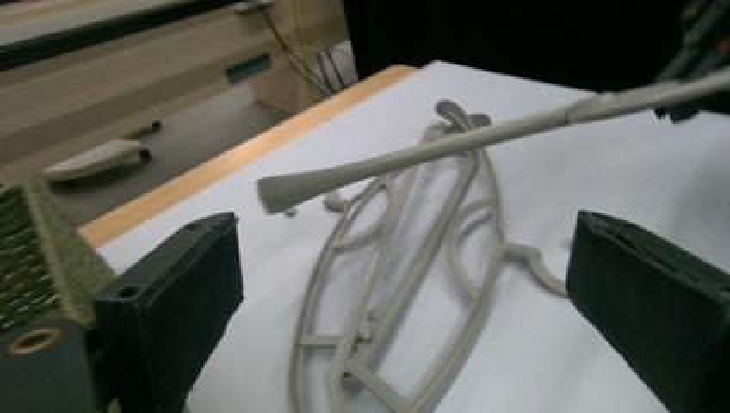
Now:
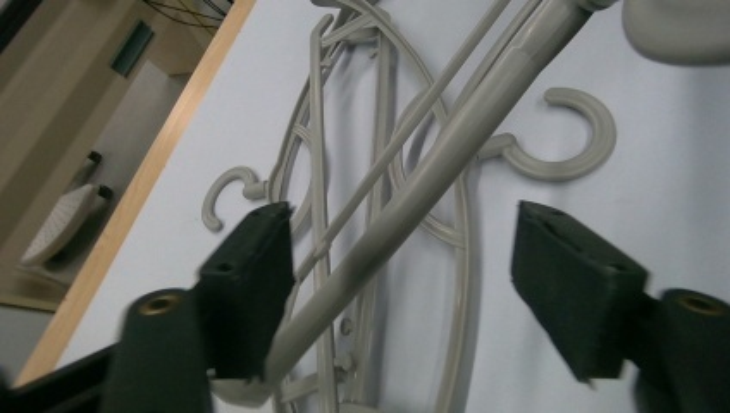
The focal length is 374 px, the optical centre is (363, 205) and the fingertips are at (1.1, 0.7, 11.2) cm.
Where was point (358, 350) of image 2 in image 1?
[377, 332]
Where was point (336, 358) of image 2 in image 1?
[360, 329]
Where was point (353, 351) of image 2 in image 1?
[374, 331]
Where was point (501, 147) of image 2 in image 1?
[529, 255]
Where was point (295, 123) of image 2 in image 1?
[385, 175]
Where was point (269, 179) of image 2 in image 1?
[349, 200]
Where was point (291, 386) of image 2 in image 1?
[309, 337]
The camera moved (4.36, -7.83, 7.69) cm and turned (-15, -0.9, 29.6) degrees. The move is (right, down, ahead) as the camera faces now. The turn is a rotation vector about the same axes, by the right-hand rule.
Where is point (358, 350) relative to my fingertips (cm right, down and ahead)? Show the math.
Same point in image 1: (377, 332)
Lens distortion: small
Without the rotation = (377, 332) rotated by (15, 0.9, -29.6) degrees = (416, 210)
Parallax in y = 210 - 350 = -140 px
Pixels from centre = 210 - 205 = 5 px
Depth = (focal length · move down - pixels from centre · move ahead) / parallax = (374 · (-7.83) - 5 · 7.69) / (-140) = (-2928.42 - 38.45) / (-140) = -2966.87 / (-140) = 21.2 cm
Right of the camera = (x - centre x) · depth / focal length = (358 - 363) · 21.2 / 374 = -0.3 cm
Down from the camera = (y - centre y) · depth / focal length = (350 - 205) · 21.2 / 374 = 8.2 cm
Offset = (right, down, depth) - fingertips = (-0.3, 8.2, 21.2) - (1.1, 0.7, 11.2) = (-1.4, 7.5, 10.0) cm
Between the fingers? no
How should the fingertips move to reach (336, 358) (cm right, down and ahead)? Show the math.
Same point in image 1: (360, 329)
Lens distortion: small
Without the rotation = (360, 329) rotated by (15, 0.9, -29.6) degrees = (400, 216)
Parallax in y = 216 - 358 = -142 px
Pixels from centre = 216 - 205 = 11 px
Depth = (focal length · move down - pixels from centre · move ahead) / parallax = (374 · (-7.83) - 11 · 7.69) / (-142) = (-2928.42 - 84.59) / (-142) = -3013.01 / (-142) = 21.2 cm
Right of the camera = (x - centre x) · depth / focal length = (336 - 363) · 21.2 / 374 = -1.5 cm
Down from the camera = (y - centre y) · depth / focal length = (358 - 205) · 21.2 / 374 = 8.7 cm
Offset = (right, down, depth) - fingertips = (-1.5, 8.7, 21.2) - (1.1, 0.7, 11.2) = (-2.6, 8.0, 10.0) cm
Between the fingers? no
